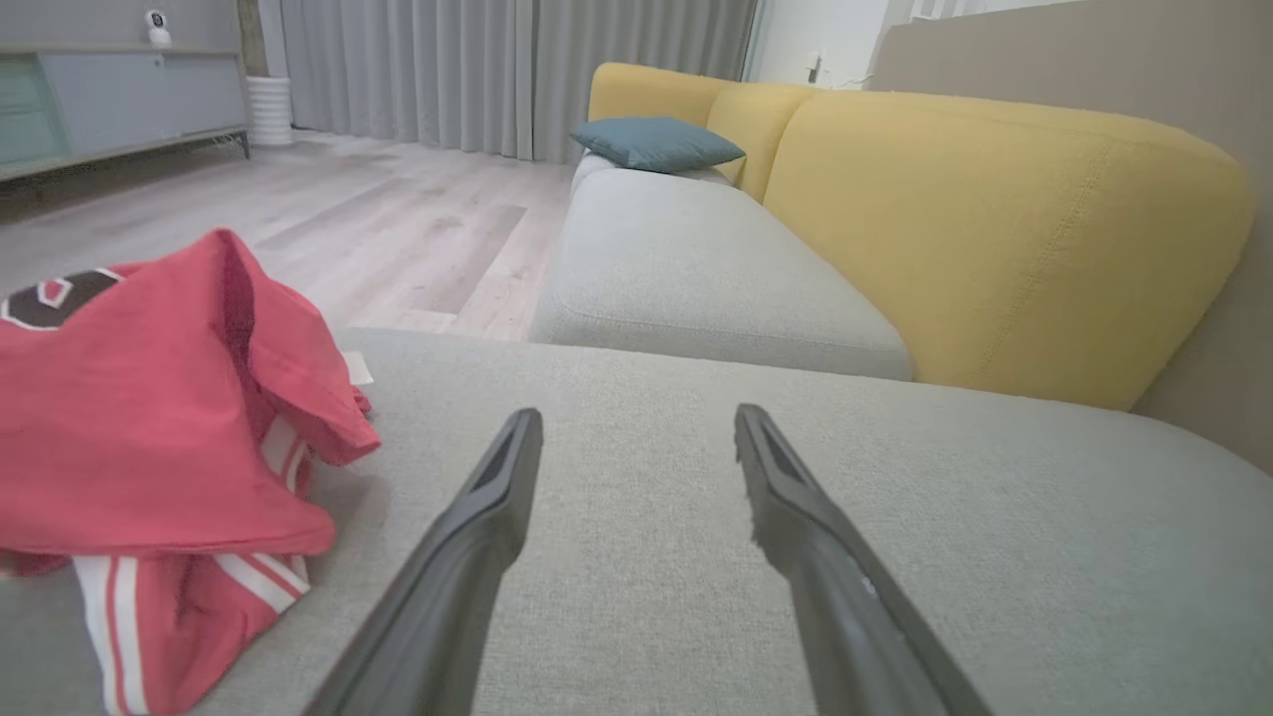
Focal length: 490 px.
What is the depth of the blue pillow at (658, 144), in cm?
174.7
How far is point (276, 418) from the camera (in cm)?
25.9
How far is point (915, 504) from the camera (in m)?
0.334
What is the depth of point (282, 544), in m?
0.212
